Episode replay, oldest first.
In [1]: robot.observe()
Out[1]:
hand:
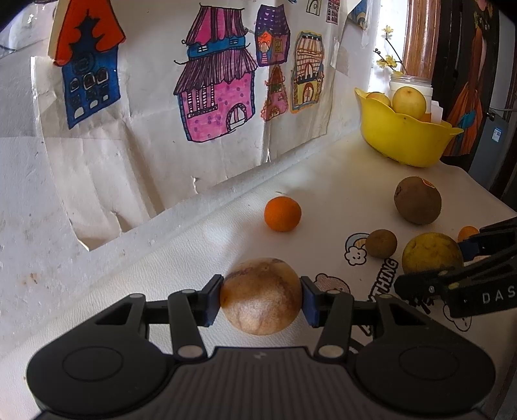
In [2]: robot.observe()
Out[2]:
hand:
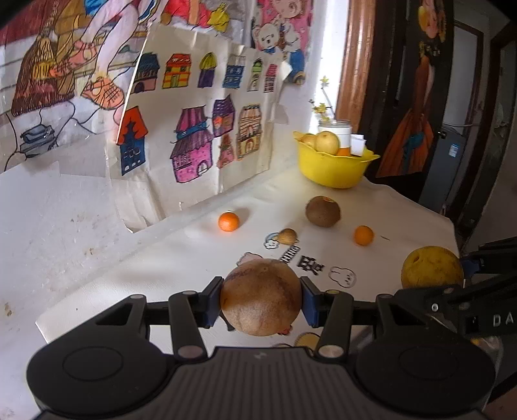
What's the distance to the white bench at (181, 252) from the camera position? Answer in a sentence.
Measured from the camera, the white bench at (181, 252) is 0.326m away.
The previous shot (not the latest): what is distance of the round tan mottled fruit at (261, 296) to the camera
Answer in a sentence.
Seen from the camera, the round tan mottled fruit at (261, 296) lies at a depth of 0.121m.
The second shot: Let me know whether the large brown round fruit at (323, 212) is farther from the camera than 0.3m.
yes
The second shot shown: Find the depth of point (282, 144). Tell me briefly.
Point (282, 144) lies at roughly 0.569m from the camera.
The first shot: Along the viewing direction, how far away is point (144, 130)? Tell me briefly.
Looking through the camera, point (144, 130) is about 0.135m away.
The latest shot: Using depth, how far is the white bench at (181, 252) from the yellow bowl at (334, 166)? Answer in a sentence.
The vector from the white bench at (181, 252) to the yellow bowl at (334, 166) has a length of 0.365m.
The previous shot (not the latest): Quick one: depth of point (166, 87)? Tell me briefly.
The camera sees point (166, 87) at a depth of 0.132m.
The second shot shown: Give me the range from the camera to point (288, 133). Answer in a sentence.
Relative to the camera, point (288, 133) sits at a depth of 0.573m.
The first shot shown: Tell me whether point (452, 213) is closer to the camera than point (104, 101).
no
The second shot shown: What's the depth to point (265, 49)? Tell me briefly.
Point (265, 49) lies at roughly 0.366m from the camera.
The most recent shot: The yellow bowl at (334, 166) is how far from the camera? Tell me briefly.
The yellow bowl at (334, 166) sits 0.499m from the camera.
